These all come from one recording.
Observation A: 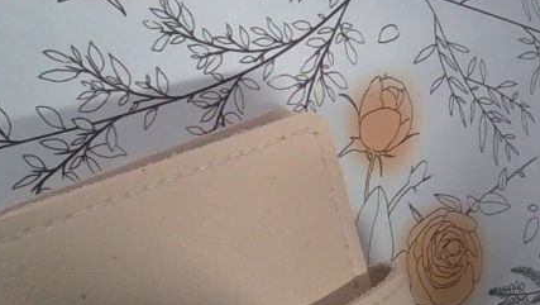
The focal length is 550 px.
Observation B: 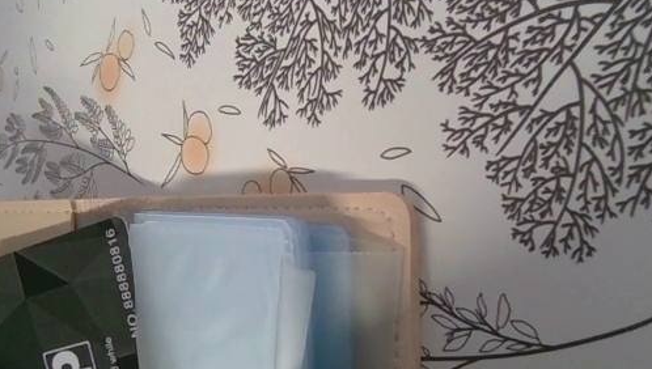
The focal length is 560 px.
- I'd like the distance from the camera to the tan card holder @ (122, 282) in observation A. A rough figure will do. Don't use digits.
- Nine centimetres
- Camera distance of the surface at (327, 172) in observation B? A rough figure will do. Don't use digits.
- Eleven centimetres
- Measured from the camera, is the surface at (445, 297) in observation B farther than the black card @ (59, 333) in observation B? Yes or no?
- No
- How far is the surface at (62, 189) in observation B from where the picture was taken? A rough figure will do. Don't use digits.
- Eighteen centimetres
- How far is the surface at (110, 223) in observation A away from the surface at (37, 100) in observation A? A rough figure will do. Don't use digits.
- Three centimetres
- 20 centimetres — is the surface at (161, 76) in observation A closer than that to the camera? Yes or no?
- Yes
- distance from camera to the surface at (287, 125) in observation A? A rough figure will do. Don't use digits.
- Ten centimetres
